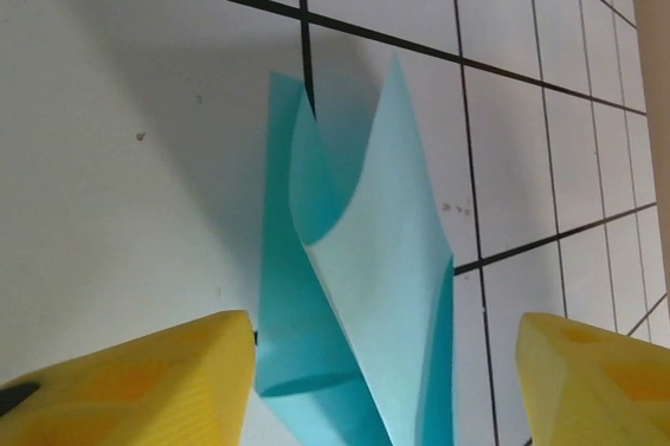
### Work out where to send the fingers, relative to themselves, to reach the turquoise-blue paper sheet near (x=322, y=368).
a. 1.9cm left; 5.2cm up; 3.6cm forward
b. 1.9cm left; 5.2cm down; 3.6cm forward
b.

